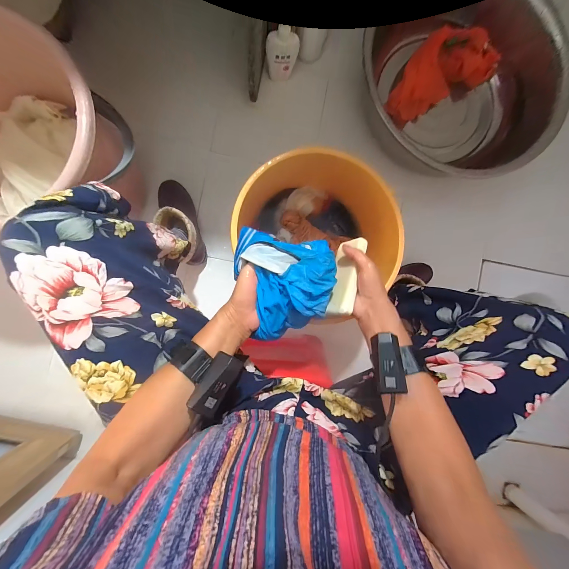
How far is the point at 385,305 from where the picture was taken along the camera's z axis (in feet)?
1.230

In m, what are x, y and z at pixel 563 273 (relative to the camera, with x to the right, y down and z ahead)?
(1.121, -0.046, 1.036)

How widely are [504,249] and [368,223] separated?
3.871 feet

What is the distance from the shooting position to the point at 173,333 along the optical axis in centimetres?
36.0

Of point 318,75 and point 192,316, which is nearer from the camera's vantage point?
point 192,316

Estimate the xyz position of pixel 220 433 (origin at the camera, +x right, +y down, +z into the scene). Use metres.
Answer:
(-0.064, 0.151, 0.260)

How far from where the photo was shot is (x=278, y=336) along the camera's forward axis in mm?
391

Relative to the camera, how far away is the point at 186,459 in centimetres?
21.8

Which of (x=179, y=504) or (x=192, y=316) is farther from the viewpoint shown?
(x=192, y=316)

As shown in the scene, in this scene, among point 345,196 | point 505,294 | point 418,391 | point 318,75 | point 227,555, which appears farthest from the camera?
point 505,294

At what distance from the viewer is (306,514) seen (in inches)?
8.37

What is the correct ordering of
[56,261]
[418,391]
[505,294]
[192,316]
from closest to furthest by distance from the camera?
[56,261] → [418,391] → [192,316] → [505,294]

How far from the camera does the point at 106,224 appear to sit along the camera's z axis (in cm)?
33.5

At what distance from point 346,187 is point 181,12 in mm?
564

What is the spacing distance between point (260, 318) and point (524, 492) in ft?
3.530

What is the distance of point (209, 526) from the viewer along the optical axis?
18.6 cm

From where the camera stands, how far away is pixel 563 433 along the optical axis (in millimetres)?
910

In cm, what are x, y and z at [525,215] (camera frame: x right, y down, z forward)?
(111.9, -32.1, 119.8)

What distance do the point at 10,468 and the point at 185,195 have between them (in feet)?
2.238

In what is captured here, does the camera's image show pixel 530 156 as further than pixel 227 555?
Yes

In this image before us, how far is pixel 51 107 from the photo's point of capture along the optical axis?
531mm

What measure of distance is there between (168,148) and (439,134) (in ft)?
2.691

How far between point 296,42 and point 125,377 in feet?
2.780
